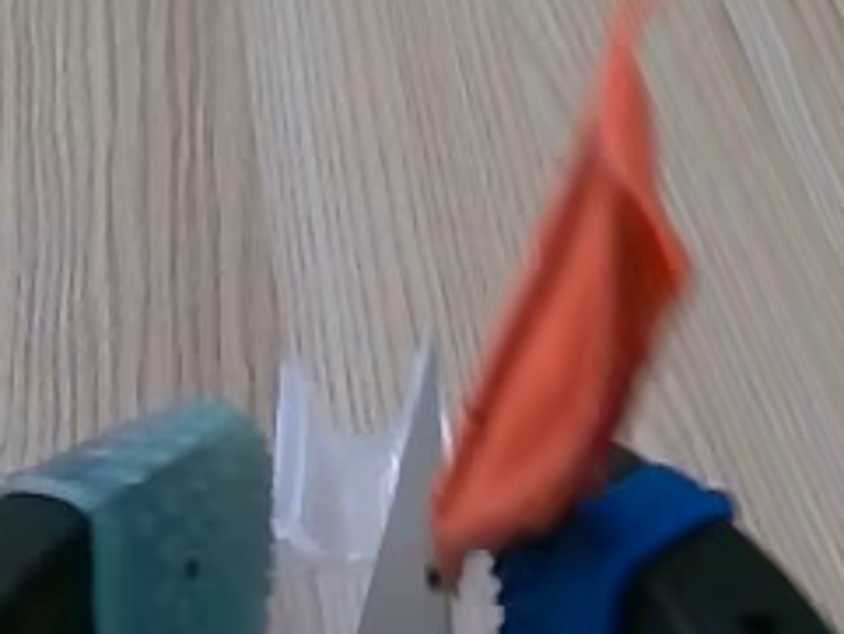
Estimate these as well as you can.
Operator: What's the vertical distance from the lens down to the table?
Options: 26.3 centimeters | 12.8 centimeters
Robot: 26.3 centimeters
